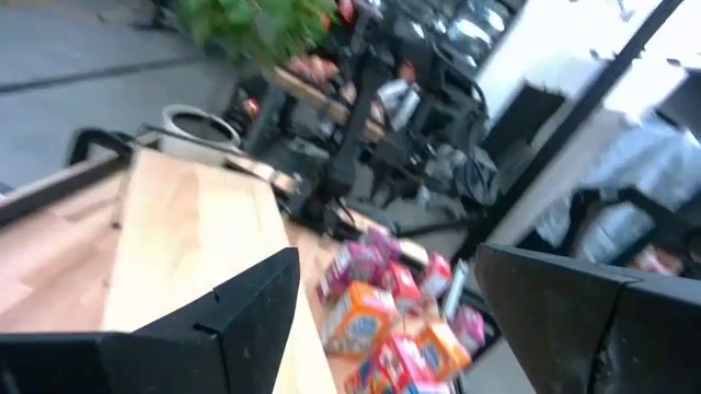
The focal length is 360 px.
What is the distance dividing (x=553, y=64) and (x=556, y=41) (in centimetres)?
28.7

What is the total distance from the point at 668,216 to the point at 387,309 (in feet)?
10.412

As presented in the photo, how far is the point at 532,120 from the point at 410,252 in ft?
14.077

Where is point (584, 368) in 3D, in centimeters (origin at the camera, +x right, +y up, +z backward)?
(4.2, -3.0, -6.4)

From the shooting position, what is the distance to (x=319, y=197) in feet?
2.724

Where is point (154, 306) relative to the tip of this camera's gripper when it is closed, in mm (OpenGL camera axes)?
(-185, -75, -200)

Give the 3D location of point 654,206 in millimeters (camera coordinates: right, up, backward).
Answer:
(2390, -48, -2785)

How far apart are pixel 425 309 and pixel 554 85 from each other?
16.302 feet

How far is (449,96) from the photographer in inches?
22.85

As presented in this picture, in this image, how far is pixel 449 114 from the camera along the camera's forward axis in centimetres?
54.7

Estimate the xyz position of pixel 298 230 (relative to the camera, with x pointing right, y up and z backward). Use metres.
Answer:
(-0.130, -0.071, -0.838)

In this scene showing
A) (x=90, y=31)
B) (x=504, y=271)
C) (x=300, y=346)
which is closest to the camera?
(x=504, y=271)

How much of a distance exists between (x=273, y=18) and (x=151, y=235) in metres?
0.336

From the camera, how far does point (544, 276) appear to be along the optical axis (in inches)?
2.95

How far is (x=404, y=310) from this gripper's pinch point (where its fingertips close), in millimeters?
542

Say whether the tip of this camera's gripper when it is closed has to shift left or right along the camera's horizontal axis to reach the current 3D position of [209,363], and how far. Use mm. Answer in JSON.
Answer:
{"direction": "left", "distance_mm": 33}

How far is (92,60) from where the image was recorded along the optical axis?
2.661 meters

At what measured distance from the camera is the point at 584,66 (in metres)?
4.530

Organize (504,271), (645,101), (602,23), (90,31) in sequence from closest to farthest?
(504,271), (90,31), (645,101), (602,23)

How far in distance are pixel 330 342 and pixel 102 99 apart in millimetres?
2580

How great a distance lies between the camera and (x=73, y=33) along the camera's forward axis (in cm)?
284.3

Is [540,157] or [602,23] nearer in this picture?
[540,157]

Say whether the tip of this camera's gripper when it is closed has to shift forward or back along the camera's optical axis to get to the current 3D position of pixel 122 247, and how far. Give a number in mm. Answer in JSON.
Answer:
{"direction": "forward", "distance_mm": 234}

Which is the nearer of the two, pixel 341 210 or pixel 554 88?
pixel 341 210

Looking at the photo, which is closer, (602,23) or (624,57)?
(624,57)

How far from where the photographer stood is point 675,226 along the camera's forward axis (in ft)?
8.605

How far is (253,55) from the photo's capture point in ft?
1.702
